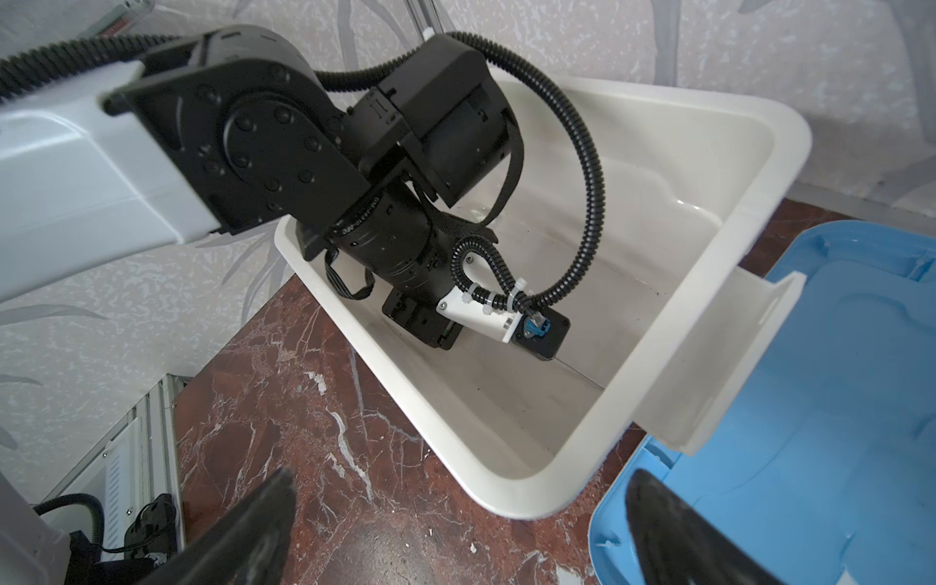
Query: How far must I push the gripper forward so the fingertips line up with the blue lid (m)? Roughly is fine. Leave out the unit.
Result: 0.08
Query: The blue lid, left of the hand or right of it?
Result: right
